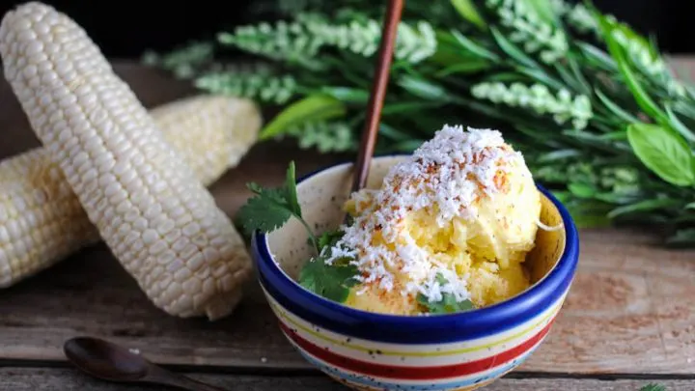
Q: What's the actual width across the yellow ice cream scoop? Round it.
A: 0.09 meters.
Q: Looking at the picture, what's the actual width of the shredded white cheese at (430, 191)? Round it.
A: 0.06 meters.
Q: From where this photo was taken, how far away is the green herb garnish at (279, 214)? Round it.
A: 0.55 meters.
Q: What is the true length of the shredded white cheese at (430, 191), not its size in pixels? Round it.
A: 0.08 meters.
